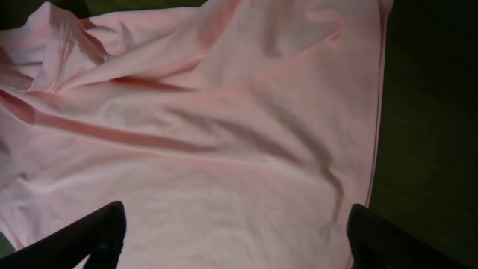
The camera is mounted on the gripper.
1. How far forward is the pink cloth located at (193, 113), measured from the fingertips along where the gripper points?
about 16.3 cm
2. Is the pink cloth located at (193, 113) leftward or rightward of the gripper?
left
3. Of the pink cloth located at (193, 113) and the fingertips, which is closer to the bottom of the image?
the fingertips
